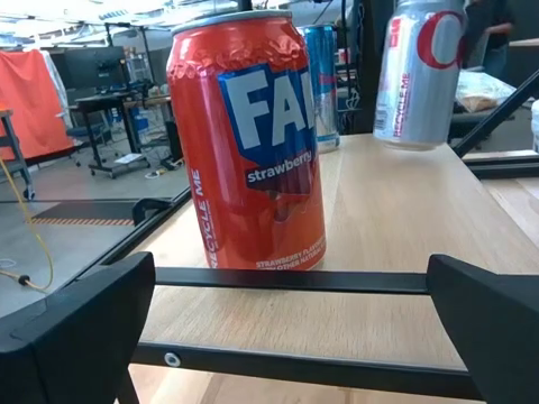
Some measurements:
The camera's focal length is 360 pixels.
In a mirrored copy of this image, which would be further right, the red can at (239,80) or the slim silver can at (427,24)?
the red can
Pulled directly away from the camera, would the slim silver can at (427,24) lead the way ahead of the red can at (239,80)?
yes
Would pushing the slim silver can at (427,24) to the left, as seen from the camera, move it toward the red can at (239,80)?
yes
